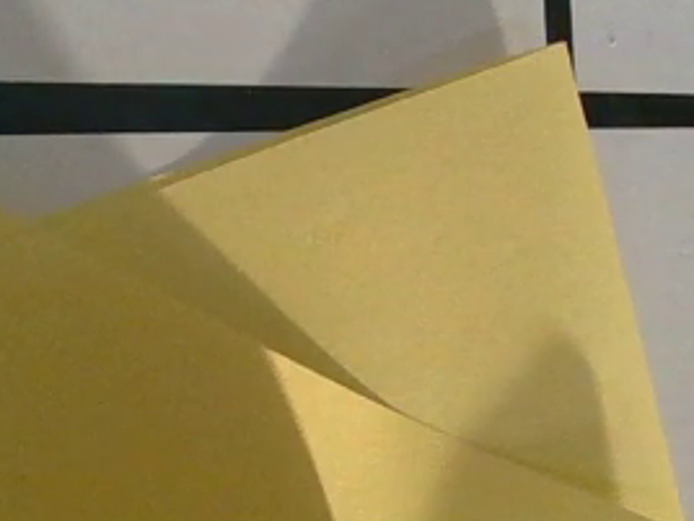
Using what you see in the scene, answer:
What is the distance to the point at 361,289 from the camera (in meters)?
0.09

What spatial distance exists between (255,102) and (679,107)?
56mm

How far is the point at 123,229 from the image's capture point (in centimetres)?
8.2

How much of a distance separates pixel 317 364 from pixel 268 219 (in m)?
0.01

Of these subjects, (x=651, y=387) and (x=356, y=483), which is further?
(x=651, y=387)

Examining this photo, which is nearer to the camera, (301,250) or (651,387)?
(301,250)

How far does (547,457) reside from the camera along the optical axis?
105 millimetres

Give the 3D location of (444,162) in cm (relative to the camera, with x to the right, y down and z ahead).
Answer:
(0.9, -0.9, 9.8)

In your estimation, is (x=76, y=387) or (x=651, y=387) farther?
(x=651, y=387)

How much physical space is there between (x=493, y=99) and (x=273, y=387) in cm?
3.7

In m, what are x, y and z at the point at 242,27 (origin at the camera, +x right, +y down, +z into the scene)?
(-0.009, -0.020, 0.089)

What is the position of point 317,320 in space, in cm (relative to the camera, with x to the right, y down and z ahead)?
(-0.3, 0.5, 9.1)

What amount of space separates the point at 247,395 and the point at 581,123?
1.85 inches

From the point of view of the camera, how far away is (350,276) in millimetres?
93

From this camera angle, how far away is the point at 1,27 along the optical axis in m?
0.08

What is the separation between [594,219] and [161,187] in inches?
1.83

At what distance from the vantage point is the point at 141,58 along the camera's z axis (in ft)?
0.28

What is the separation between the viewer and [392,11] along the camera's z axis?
97 millimetres

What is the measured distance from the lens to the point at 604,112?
0.11 metres

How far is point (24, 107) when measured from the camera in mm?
79

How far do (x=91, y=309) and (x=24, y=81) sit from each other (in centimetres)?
1.9
